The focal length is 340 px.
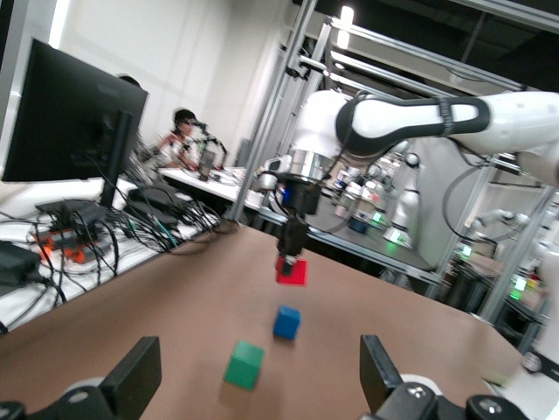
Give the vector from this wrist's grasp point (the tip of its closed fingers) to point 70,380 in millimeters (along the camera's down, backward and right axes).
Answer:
(160, -285, -273)

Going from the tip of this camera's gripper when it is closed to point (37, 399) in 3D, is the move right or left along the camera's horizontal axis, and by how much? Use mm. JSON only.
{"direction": "left", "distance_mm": 287}

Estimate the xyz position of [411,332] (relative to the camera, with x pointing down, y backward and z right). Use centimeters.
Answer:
(36.5, -103.2, 39.7)

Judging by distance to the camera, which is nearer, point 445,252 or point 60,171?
point 60,171

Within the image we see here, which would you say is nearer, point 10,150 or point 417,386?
point 417,386

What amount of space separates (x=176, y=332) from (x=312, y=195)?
35.7cm

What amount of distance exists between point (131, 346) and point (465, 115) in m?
0.674

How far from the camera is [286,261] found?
626mm

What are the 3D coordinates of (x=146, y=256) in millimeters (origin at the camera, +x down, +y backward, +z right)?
(113, -892, -359)

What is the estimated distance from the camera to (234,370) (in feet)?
1.804

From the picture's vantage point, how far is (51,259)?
0.706 m

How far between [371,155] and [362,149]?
0.024 meters

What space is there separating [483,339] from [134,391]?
137.8 centimetres

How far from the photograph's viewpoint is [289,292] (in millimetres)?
1001

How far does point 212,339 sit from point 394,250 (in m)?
2.034

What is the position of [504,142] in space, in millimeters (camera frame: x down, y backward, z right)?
(-123, -576, 382)

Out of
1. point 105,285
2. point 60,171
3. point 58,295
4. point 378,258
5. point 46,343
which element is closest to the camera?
point 46,343

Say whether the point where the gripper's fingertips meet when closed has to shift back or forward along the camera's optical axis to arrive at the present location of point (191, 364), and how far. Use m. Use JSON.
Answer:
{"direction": "forward", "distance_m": 0.398}

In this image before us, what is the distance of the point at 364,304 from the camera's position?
1.124 metres

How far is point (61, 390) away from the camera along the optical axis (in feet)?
1.411

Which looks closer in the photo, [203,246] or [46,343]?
[46,343]

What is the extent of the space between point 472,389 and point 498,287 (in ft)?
3.009

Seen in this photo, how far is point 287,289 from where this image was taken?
101.8 cm

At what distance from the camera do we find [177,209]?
1.275 meters

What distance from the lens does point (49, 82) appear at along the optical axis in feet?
2.543

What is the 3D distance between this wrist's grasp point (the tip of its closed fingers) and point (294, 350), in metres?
0.594

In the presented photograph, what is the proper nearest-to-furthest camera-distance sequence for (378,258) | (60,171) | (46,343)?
(46,343), (60,171), (378,258)
